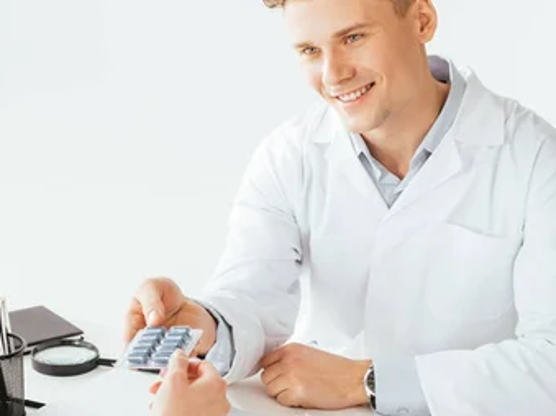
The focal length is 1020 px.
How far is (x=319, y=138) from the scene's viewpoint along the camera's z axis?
6.31ft

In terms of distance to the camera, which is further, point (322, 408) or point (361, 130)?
point (361, 130)

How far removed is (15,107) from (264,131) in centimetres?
69

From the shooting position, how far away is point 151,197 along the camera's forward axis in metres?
2.75

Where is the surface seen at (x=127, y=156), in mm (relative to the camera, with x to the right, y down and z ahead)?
(-404, -139, 2729)

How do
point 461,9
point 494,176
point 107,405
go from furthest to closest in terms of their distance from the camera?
point 461,9, point 494,176, point 107,405

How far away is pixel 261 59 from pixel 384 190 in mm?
833

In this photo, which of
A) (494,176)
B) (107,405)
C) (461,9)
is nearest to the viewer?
(107,405)

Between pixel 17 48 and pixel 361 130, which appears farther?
pixel 17 48

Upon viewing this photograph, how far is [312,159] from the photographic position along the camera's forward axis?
1899 mm

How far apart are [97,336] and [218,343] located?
243mm

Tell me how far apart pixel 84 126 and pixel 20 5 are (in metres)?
0.36

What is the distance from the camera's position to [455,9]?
97.7 inches

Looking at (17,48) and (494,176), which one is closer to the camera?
(494,176)

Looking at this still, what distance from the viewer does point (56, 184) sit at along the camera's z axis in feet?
9.12

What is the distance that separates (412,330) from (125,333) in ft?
1.82

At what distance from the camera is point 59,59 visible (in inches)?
106

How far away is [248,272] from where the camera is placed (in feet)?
5.93

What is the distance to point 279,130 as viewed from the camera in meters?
1.98

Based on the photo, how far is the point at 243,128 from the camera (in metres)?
2.64

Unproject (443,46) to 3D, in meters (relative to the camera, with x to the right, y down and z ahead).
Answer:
(0.39, -0.39, 2.50)

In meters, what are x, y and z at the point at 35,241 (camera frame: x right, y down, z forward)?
(-0.68, 0.09, 2.83)

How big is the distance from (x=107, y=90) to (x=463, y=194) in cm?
123
